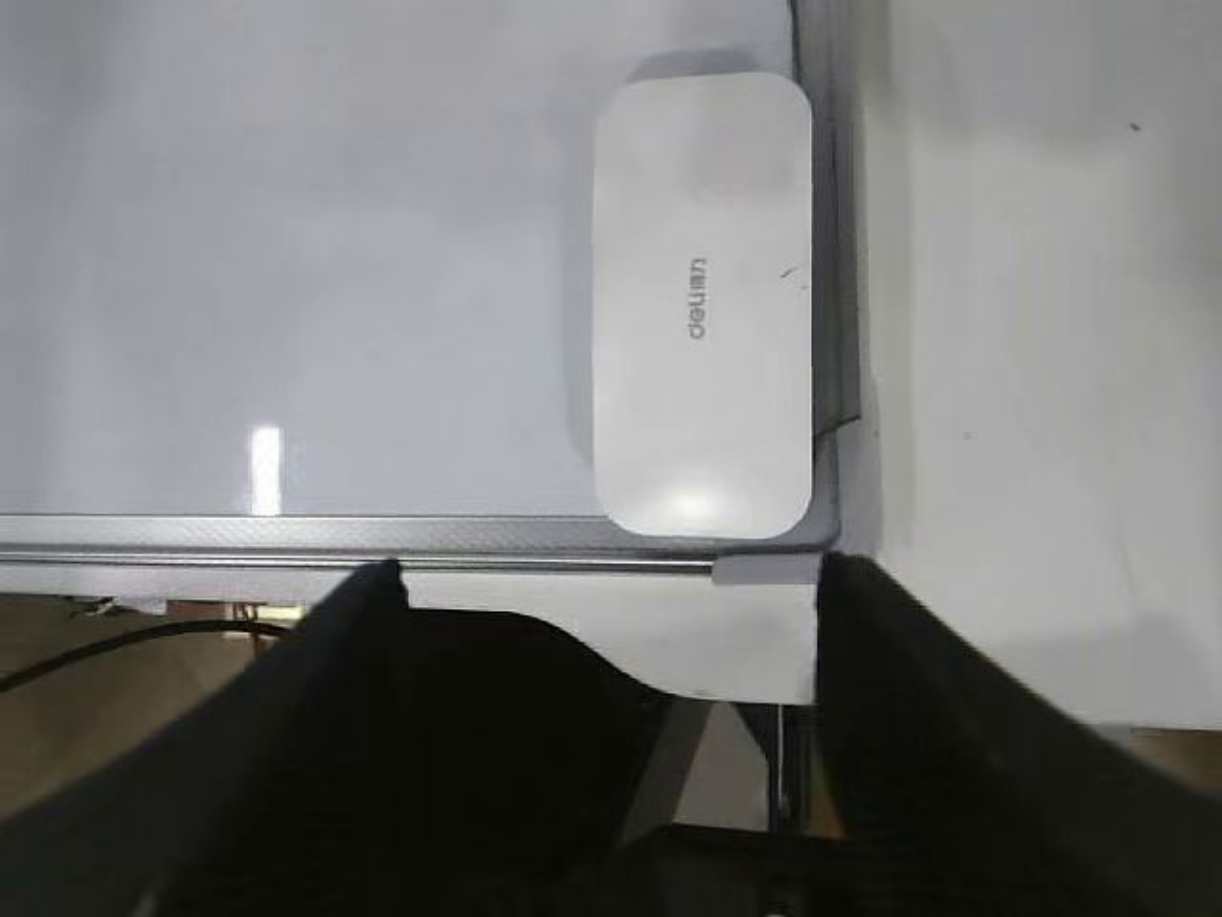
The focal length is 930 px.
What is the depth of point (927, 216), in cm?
28.5
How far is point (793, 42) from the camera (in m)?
0.284
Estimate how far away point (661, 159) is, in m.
0.259
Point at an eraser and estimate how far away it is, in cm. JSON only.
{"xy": [703, 308], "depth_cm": 25.3}
